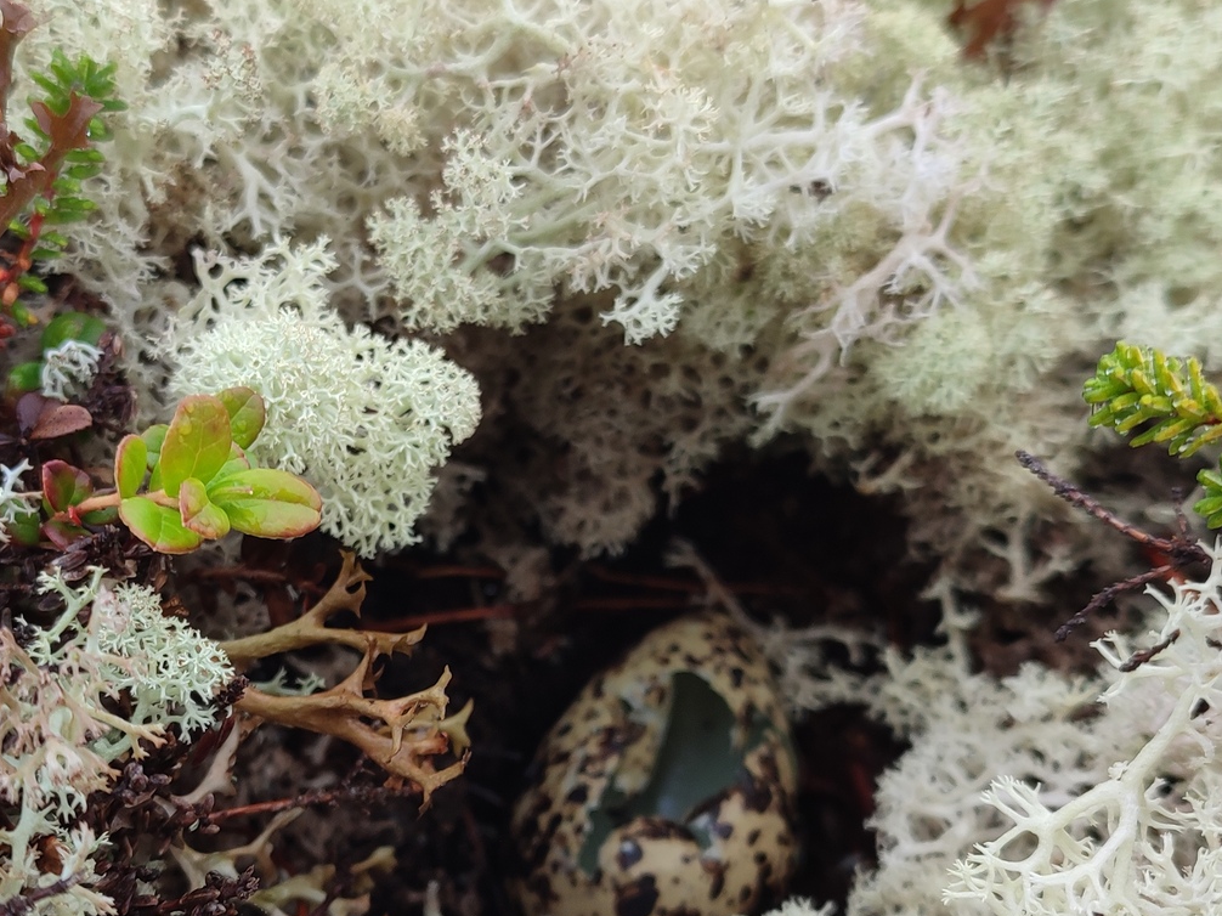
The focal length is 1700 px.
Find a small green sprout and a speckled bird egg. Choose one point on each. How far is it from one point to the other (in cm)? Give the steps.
Small green sprout: pixel (202, 479), depth: about 16.0 cm
Speckled bird egg: pixel (658, 799), depth: about 20.6 cm
Difference in the image plane: about 6.1 cm
Depth difference = 20.6 - 16.0 = 4.6 cm
Straight-line distance = sqrt(difference in the image plane^2 + depth difference^2) = sqrt(6.1^2 + 4.6^2) = 7.6 cm
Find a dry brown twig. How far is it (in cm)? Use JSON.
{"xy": [350, 702], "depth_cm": 17.2}
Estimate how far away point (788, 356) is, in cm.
20.3
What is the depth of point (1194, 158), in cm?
20.4
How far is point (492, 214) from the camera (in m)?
0.188
